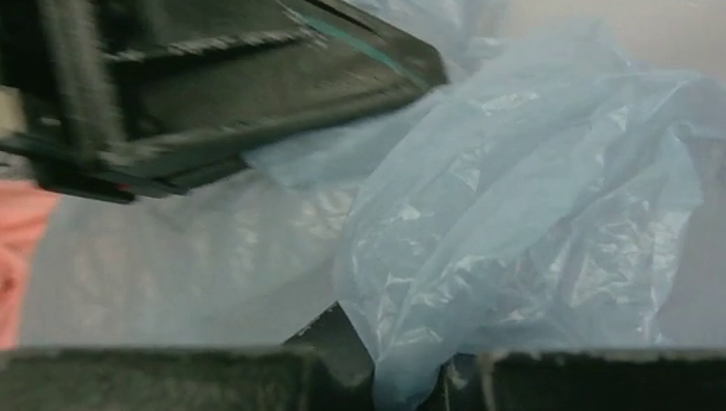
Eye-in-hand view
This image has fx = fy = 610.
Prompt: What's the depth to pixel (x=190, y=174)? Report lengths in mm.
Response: About 163 millimetres

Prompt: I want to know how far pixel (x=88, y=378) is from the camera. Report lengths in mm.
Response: About 35 millimetres

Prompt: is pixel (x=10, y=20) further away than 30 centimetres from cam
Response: Nope

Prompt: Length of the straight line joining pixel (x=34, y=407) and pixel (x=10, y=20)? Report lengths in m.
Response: About 0.126 metres

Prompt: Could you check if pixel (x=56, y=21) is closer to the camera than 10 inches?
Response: Yep

